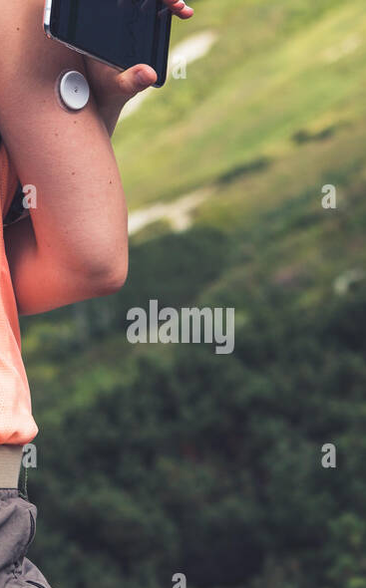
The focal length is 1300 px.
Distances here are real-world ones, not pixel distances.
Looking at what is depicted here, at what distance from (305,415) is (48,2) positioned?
27.3 ft

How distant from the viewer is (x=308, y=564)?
28.4 feet

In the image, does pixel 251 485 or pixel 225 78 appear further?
pixel 225 78

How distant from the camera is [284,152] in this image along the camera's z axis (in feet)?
96.3

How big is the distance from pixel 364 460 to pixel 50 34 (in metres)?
7.08

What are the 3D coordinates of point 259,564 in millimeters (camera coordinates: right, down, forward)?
(551, 1942, 9204)

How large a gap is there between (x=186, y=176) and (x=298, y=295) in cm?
1767

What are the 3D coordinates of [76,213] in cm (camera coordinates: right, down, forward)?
(-16, -12, 192)

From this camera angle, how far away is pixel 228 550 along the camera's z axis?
29.9 feet

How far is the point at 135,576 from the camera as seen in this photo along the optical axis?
912 centimetres

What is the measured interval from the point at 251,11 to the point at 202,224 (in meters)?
22.5

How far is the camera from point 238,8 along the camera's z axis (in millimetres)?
47446

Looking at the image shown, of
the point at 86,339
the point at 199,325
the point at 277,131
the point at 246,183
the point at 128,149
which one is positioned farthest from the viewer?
the point at 128,149

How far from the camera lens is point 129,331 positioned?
18.5m

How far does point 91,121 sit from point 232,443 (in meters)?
8.37

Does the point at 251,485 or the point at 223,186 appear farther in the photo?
the point at 223,186

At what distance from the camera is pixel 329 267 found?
1863 centimetres

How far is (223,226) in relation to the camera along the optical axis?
26071mm

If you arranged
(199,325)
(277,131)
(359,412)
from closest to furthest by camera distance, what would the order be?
(359,412) < (199,325) < (277,131)

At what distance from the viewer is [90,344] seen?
801 inches

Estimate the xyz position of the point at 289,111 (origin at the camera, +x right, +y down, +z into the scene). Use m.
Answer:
(2.78, -4.76, 34.18)

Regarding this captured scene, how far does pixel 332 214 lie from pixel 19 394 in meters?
19.5
